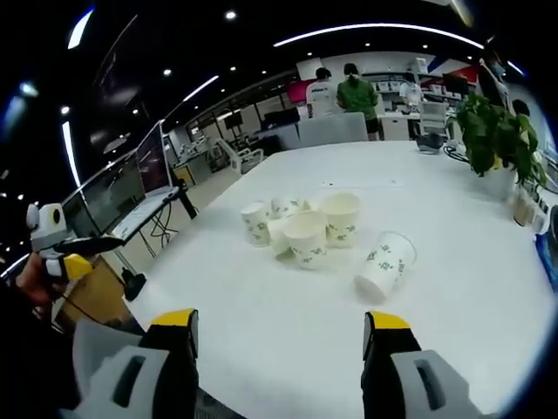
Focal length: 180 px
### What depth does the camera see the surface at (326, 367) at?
6.5 inches

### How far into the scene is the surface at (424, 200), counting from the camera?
14.1 inches

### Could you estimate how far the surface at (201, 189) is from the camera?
152.2 inches

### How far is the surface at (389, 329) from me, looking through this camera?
2.6 inches

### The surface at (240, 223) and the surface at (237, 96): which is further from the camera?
the surface at (237, 96)

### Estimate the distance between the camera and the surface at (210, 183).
157.2 inches

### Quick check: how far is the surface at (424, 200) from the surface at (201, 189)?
164.0 inches

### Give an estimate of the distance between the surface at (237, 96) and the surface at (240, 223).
209.4 inches

